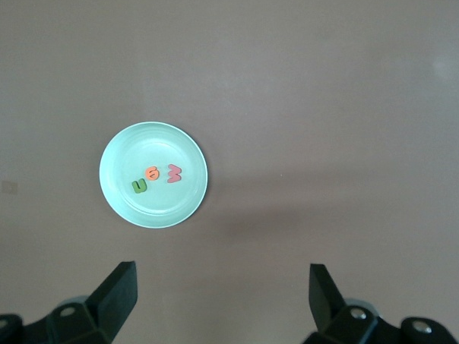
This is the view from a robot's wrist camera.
Distance from the jaw tips to the green plate @ (x=153, y=208) along the approach axis?
=> 0.396 meters
State the lateral offset of the green plate @ (x=153, y=208) with respect to the gripper tips.
=> Left 0.162 meters
